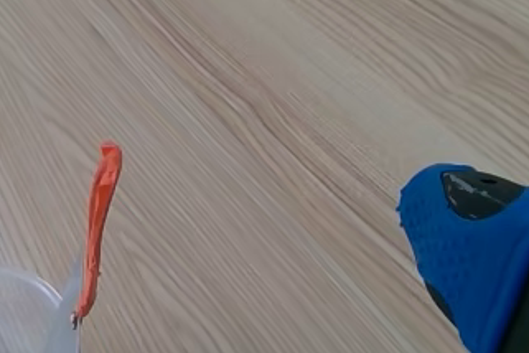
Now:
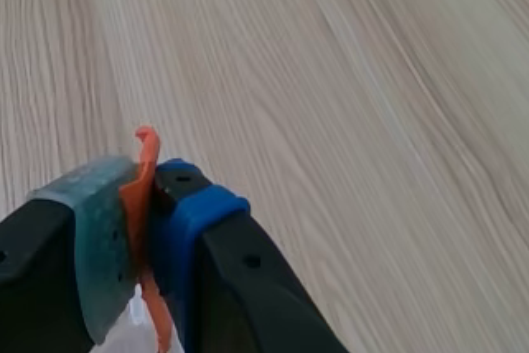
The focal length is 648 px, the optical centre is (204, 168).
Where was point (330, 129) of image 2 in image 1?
[112, 119]
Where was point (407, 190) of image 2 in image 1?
[183, 145]
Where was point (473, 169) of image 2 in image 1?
[237, 106]
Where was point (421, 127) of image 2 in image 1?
[188, 89]
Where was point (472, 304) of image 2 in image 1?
[251, 219]
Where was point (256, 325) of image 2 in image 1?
on the gripper
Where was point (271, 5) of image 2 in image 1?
[49, 36]
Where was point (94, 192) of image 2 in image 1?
on the gripper
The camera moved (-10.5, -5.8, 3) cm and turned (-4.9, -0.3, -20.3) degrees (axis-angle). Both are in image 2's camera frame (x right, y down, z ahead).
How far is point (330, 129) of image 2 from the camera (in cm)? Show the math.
Same point in image 1: (112, 119)
Lens distortion: small
Corrected for the turn = (112, 119) rotated by (4.9, 0.3, 20.3) degrees = (147, 35)
Shift in x = 147 - 330 = -183 px
Pixels from centre = 147 - 204 = -57 px
Depth = (focal length · move right - pixels from centre · move ahead) / shift = (648 · (-10.5) - (-57) · 3) / (-183) = (-6804 - (-171)) / (-183) = -6633 / (-183) = 36.2 cm
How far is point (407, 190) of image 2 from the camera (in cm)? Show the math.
Same point in image 1: (183, 145)
Lens distortion: small
Corrected for the turn = (183, 145) rotated by (4.9, 0.3, 20.3) degrees = (205, 85)
Shift in x = 205 - 407 = -202 px
Pixels from centre = 205 - 204 = 1 px
Depth = (focal length · move right - pixels from centre · move ahead) / shift = (648 · (-10.5) - 1 · 3) / (-202) = (-6804 - 3) / (-202) = -6807 / (-202) = 33.7 cm
